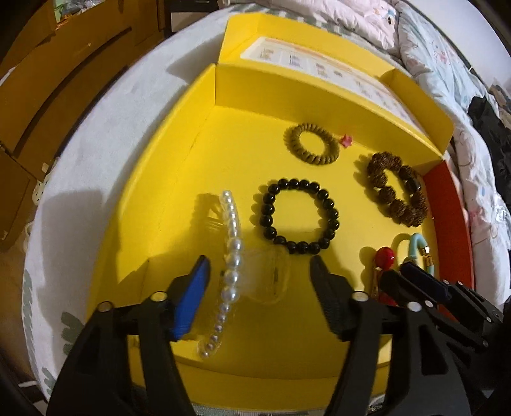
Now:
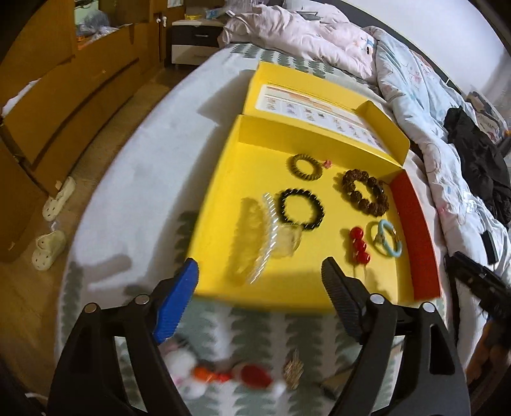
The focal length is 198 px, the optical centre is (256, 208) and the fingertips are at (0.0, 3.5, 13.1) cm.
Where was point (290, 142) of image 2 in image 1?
[291, 105]
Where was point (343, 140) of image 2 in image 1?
[368, 106]
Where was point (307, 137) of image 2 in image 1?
[317, 99]
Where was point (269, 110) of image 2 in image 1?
[261, 60]
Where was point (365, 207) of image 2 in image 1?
[399, 212]
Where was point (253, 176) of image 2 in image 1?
[229, 156]
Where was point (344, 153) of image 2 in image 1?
[370, 126]
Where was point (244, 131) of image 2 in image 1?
[221, 88]
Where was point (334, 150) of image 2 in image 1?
[356, 120]
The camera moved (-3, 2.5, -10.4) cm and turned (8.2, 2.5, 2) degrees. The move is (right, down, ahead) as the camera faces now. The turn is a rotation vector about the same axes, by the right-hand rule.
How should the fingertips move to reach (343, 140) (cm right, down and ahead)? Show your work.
In image 1: (368, 106)
Lens distortion: too large to triangulate
Depth ≈ 29.5 cm
Right of the camera ≈ 14.5 cm
Down from the camera ≈ -11.5 cm
From the fingertips = (right, down, depth) - fingertips = (14.5, -11.5, 29.5) - (0.0, 3.5, 13.1) = (14.5, -15.0, 16.4) cm
If I closed now, would that point be between the fingertips? no
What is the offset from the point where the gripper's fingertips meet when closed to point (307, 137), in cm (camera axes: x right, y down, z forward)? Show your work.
In image 1: (317, 99)
Lens distortion: too large to triangulate
Depth ≈ 29.7 cm
Right of the camera ≈ 8.2 cm
Down from the camera ≈ -11.4 cm
From the fingertips = (right, down, depth) - fingertips = (8.2, -11.4, 29.7) - (0.0, 3.5, 13.1) = (8.2, -14.9, 16.6) cm
If I closed now, would that point be between the fingertips? no
